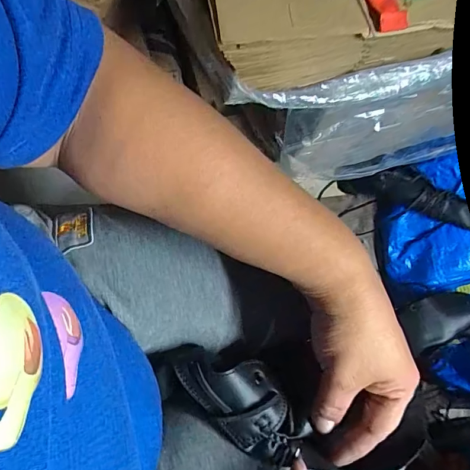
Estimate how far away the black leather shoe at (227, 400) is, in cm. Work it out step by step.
Edges: (197, 348), (290, 464)
True span across the line of sight ≈ 11.3 cm
Apparent span = √((290 - 197)² + (464 - 348)²) = 149 px
Focal length ≈ 390 px
Depth = focal length × true span / apparent span = 390 × 11.3 / 149 = 29.6 cm
